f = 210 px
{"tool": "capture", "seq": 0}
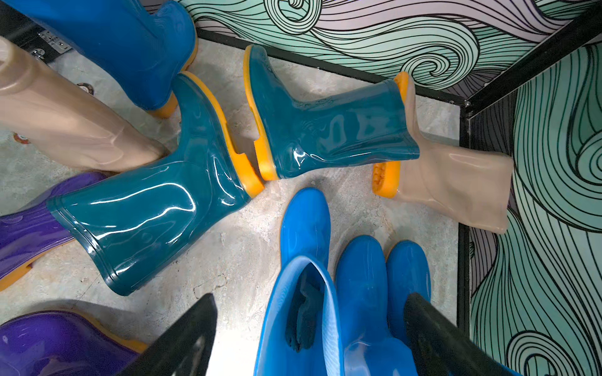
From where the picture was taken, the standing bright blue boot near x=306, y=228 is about 360 millimetres away.
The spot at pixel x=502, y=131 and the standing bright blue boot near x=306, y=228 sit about 473 millimetres from each other.
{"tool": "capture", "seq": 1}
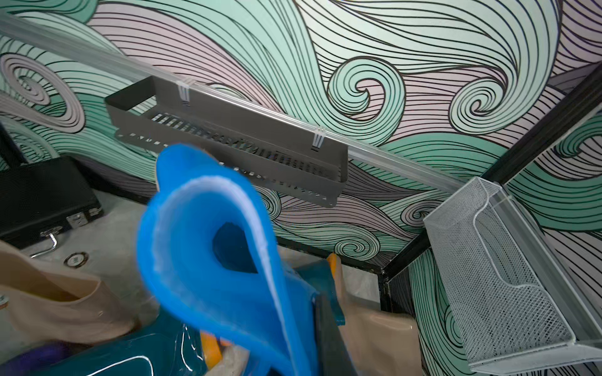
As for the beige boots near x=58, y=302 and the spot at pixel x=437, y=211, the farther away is the spot at pixel x=437, y=211.
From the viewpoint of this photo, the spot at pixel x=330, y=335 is 71 millimetres away.
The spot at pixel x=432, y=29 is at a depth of 334 millimetres.
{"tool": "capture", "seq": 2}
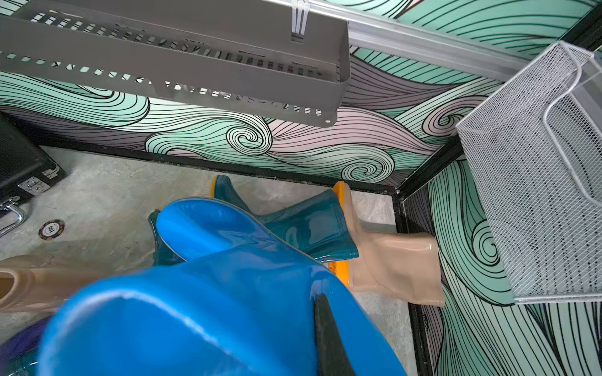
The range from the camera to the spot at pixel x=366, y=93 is 409 millimetres.
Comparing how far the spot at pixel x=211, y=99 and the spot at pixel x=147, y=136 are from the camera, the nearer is the spot at pixel x=211, y=99.
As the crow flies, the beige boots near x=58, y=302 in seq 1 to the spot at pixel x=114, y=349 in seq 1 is 145 millimetres.
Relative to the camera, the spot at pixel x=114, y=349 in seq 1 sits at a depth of 369 millimetres.
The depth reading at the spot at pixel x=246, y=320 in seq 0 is 371 millimetres.
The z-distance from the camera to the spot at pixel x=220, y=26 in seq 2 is 286 millimetres.
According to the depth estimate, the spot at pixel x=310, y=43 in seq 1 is 366 millimetres from the camera.
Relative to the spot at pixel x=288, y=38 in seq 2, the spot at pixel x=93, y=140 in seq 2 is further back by 271 millimetres.
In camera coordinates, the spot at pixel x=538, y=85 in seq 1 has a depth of 360 millimetres.
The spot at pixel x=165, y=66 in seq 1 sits 416 millimetres from the camera.
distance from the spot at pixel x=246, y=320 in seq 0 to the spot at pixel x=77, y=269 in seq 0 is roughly 292 millimetres
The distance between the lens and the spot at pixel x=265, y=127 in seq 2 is 504 millimetres.
